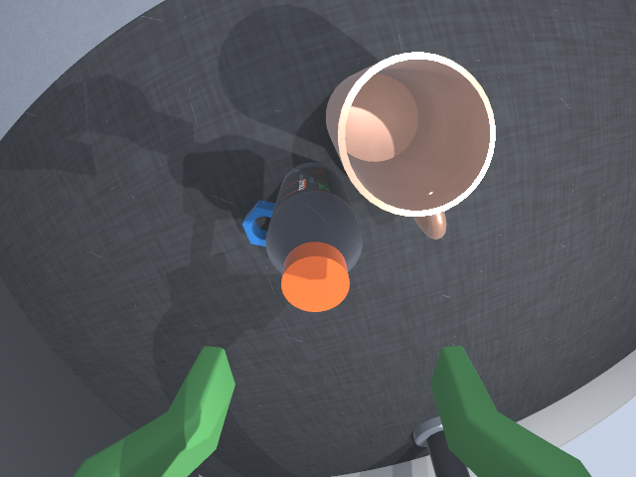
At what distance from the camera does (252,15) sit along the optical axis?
0.177 meters

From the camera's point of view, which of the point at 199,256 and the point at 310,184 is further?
the point at 199,256

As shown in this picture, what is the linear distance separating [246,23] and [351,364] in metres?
0.356

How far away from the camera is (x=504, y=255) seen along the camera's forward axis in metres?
0.275

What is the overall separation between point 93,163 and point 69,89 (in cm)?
7.7

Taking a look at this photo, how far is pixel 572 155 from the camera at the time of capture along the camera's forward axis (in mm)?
225

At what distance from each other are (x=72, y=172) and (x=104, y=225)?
64mm

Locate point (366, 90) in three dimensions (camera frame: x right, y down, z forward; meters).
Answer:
(0.035, -0.108, 0.203)

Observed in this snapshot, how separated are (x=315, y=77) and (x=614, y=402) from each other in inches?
32.96

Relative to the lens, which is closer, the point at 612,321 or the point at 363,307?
the point at 363,307

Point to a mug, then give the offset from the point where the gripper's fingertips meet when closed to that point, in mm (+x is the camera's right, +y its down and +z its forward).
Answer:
[413, 135], offset (69, -122, 129)

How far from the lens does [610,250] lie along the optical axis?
280 millimetres

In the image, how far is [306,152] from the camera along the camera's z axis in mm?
227

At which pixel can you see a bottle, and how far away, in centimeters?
(314, 238), 14.0 centimeters

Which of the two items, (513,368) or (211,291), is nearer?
(211,291)

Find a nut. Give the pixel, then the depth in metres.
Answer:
(253, 229), 0.242 metres

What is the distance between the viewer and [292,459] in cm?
47.2

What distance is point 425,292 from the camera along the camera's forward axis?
0.291m

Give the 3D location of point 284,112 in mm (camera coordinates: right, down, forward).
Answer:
(-25, -94, 213)

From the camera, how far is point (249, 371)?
34.0 cm
